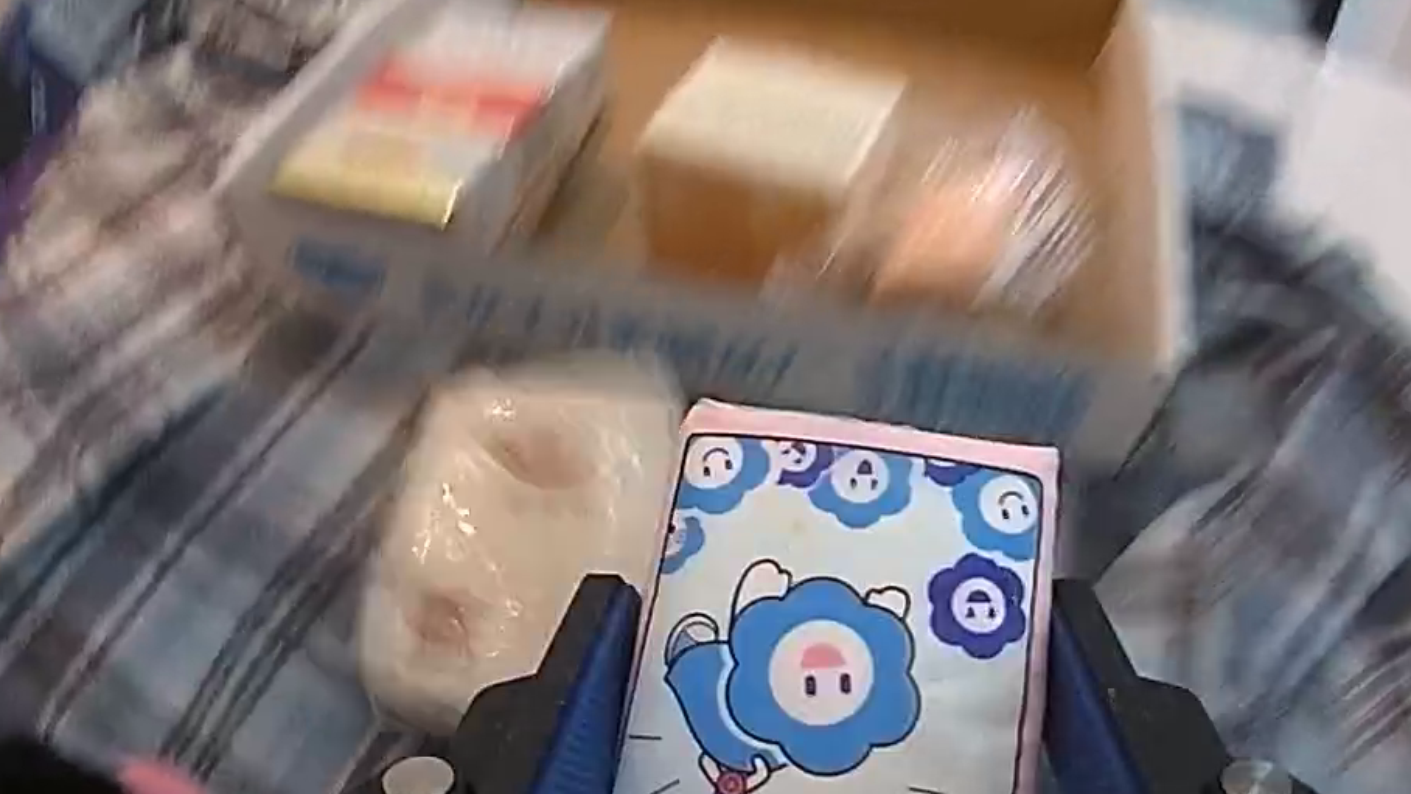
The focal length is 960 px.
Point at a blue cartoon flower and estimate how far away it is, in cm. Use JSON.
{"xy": [979, 602], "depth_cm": 10.5}
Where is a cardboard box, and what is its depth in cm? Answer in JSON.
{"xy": [979, 33], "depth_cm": 32.4}
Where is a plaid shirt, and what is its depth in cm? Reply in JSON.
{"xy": [115, 546], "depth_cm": 17.4}
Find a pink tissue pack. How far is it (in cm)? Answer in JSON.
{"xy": [832, 735], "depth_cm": 9.7}
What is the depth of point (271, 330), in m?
0.225
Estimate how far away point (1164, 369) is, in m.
0.184
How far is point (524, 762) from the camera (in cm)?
7.8
